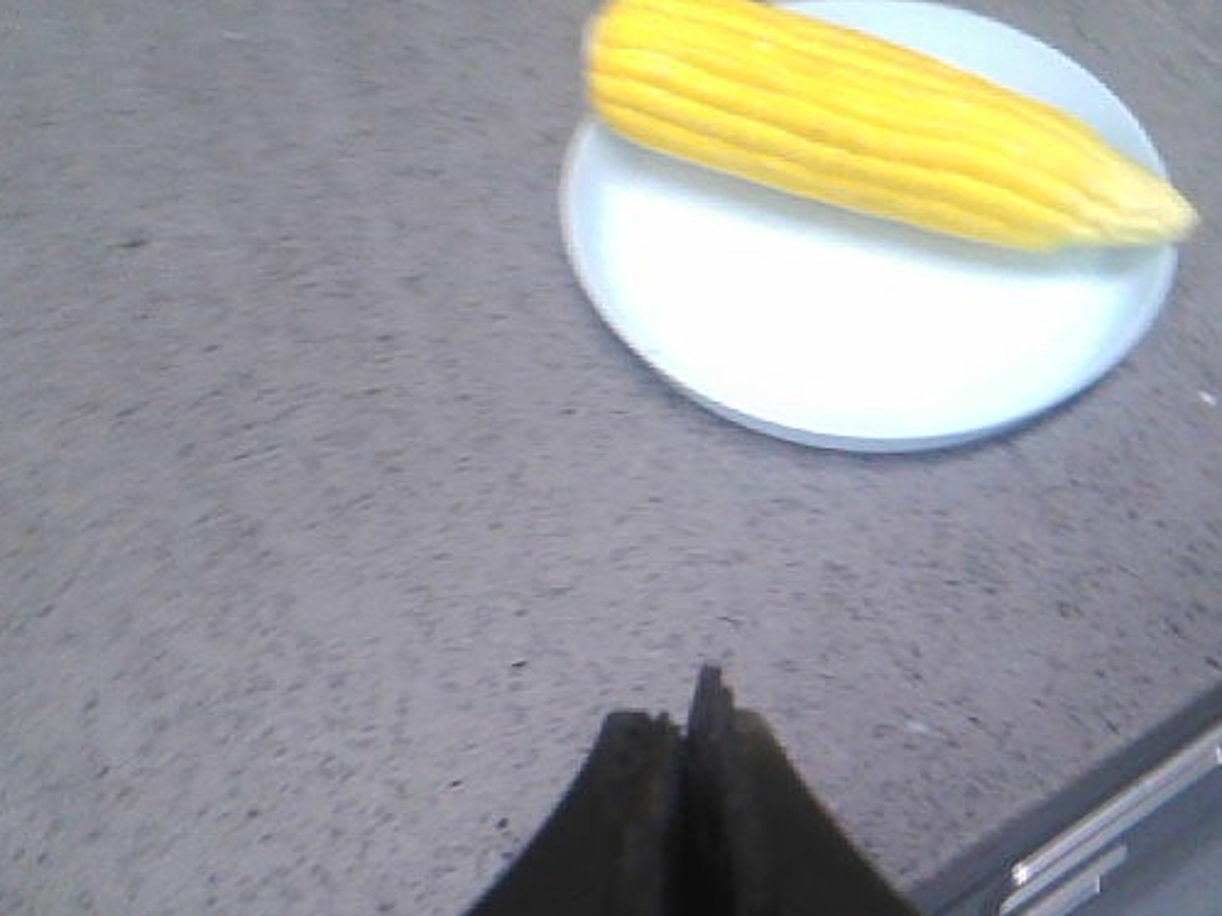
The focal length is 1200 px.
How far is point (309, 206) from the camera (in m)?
0.398
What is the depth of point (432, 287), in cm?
37.8
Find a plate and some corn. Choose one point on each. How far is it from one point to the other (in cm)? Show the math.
Plate: pixel (826, 326), depth ≈ 36.1 cm
Corn: pixel (767, 94), depth ≈ 34.6 cm
Gap across the image ≈ 6.7 cm
Depth gap = 36.1 - 34.6 = 1.5 cm
Distance = sqrt(gap across the image^2 + depth gap^2) = sqrt(6.7^2 + 1.5^2) = 6.9 cm
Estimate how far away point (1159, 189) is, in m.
0.345
